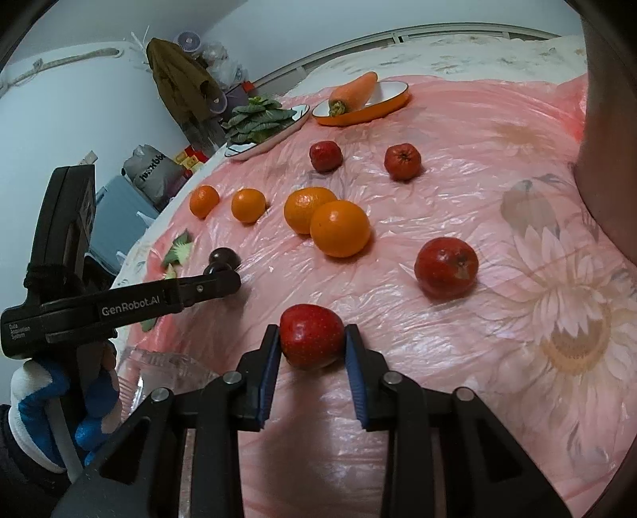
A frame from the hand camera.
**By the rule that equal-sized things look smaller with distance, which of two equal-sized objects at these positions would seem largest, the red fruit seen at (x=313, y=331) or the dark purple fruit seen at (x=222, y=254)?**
the red fruit

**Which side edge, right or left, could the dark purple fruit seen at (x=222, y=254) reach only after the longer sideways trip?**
right

